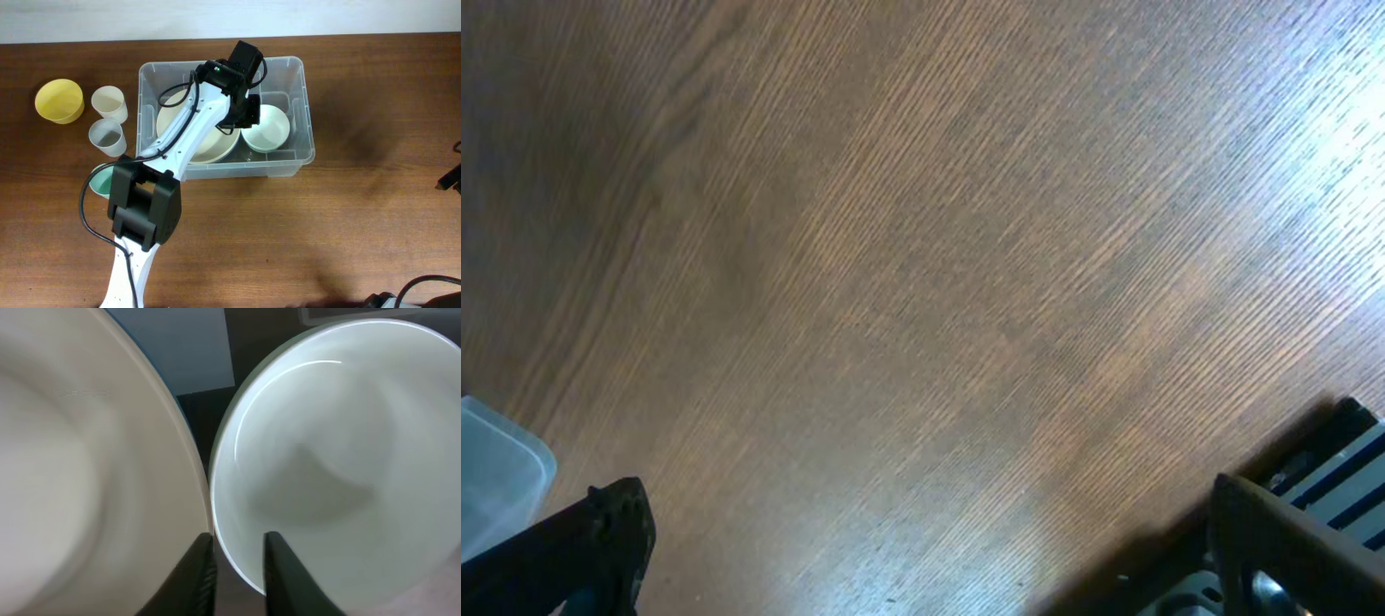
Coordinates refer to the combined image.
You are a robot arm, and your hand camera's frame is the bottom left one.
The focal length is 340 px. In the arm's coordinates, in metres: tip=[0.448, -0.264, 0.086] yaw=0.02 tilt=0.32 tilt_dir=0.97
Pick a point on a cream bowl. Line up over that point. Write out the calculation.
Cream bowl: at (15, 451)
Where the gripper would land: (211, 462)
Offset right in the picture ~ -0.083 m
Offset up in the picture ~ 0.016 m
Picture right, in the arm's axes = (cos(yaw), sin(yaw)) = (cos(0.02), sin(0.02)) = (1.000, 0.020)
Picture up, in the arm's axes = (-sin(yaw), cos(yaw)) = (-0.020, 1.000)
Move = offset right * picture right + offset up * picture up = -0.083 * (1.000, 0.020) + 0.016 * (-0.020, 1.000) = (-0.083, 0.014) m
New position = tip + move = (0.448, -0.264) + (-0.083, 0.014) = (0.365, -0.250) m
Distance to move = sqrt((-0.083)**2 + 0.014**2) = 0.084 m
Lined up before the move (within 0.02 m)? 0.084 >= 0.02, so no
